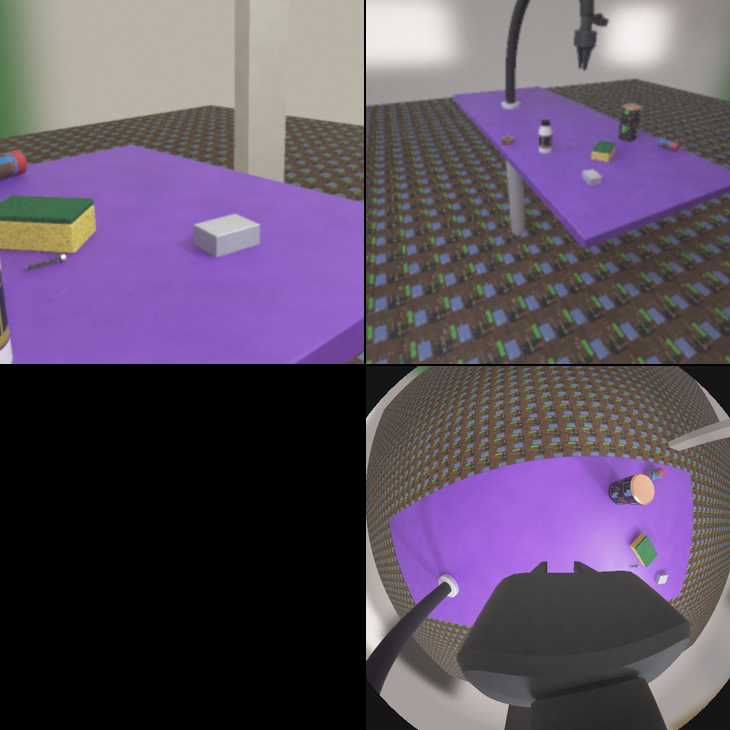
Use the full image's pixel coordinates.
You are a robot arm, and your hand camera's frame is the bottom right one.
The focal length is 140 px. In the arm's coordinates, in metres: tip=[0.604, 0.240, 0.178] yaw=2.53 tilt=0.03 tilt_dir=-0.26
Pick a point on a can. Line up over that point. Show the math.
Can: pixel (632, 490)
Going straight down, the gripper lands at: (554, 532)
Gap right in the image ≈ 0.146 m
Gap up in the image ≈ 0.107 m
Image right, in the arm's axes = (cos(yaw), sin(yaw)) = (cos(2.53), sin(2.53)) = (-0.819, 0.574)
Image up, in the arm's axes = (-sin(yaw), cos(yaw)) = (-0.574, -0.819)
Move = gap right × image right + gap up × image up = 0.146 × (-0.819, 0.574) + 0.107 × (-0.574, -0.819) = (-0.181, -0.004) m
New position = tip + move = (0.604, 0.240) + (-0.181, -0.004) = (0.423, 0.236) m
Distance to move = √((-0.181)² + (-0.004)²) = 0.181 m
Already lined up (within 0.02 m)? 0.181 ≥ 0.02, so no
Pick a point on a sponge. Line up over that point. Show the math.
Sponge: pixel (644, 549)
Going straight down, the gripper lands at: (554, 532)
Gap right in the image ≈ 0.262 m
Gap up in the image ≈ -0.036 m
Image right, in the arm's axes = (cos(yaw), sin(yaw)) = (cos(2.53), sin(2.53)) = (-0.819, 0.574)
Image up, in the arm's axes = (-sin(yaw), cos(yaw)) = (-0.574, -0.819)
Move = gap right × image right + gap up × image up = 0.262 × (-0.819, 0.574) + (-0.036) × (-0.574, -0.819) = (-0.194, 0.180) m
New position = tip + move = (0.604, 0.240) + (-0.194, 0.180) = (0.410, 0.420) m
Distance to move = √((-0.194)² + 0.180²) = 0.265 m
Already lined up (within 0.02 m)? 0.265 ≥ 0.02, so no
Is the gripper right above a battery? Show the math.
Battery: pixel (655, 474)
Going straight down, the gripper lands at: (554, 532)
Gap right in the image ≈ 0.292 m
Gap up in the image ≈ 0.189 m
Image right, in the arm's axes = (cos(yaw), sin(yaw)) = (cos(2.53), sin(2.53)) = (-0.819, 0.574)
Image up, in the arm's axes = (-sin(yaw), cos(yaw)) = (-0.574, -0.819)
Move = gap right × image right + gap up × image up = 0.292 × (-0.819, 0.574) + 0.189 × (-0.574, -0.819) = (-0.348, 0.013) m
New position = tip + move = (0.604, 0.240) + (-0.348, 0.013) = (0.256, 0.253) m
Distance to move = √((-0.348)² + 0.013²) = 0.348 m
Lined up (within 0.02 m)? 0.348 ≥ 0.02, so no
